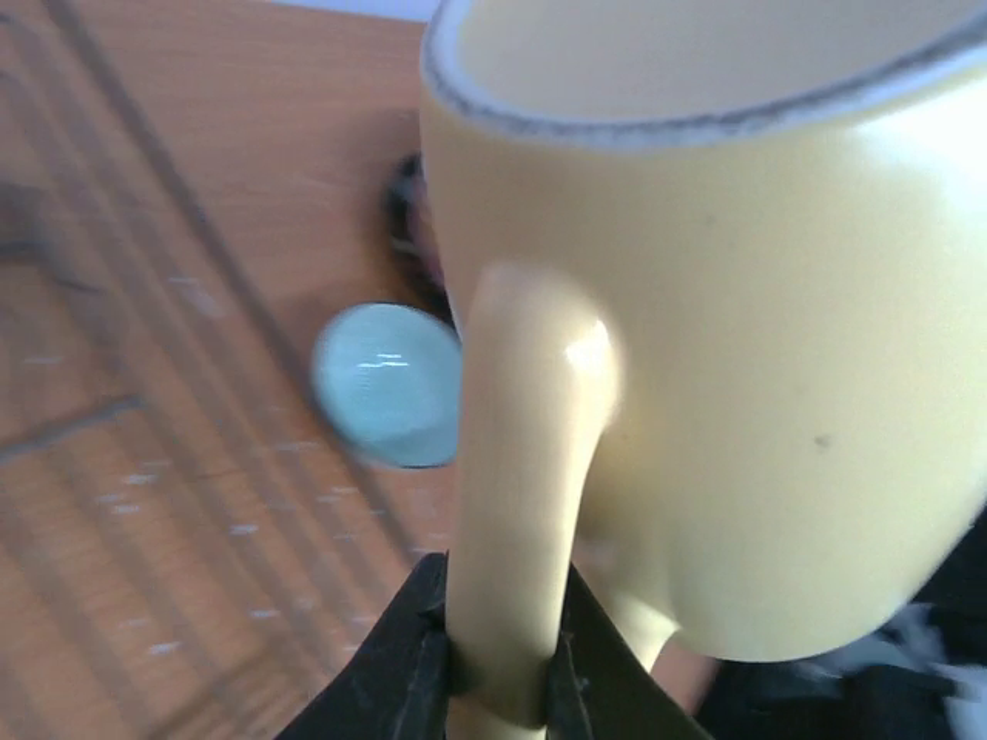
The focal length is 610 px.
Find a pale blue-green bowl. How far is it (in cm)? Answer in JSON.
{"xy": [386, 358], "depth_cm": 40.7}
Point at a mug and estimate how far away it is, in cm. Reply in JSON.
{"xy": [711, 208], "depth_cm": 5.7}
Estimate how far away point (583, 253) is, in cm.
6.3
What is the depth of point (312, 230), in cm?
45.6
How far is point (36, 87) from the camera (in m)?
0.374
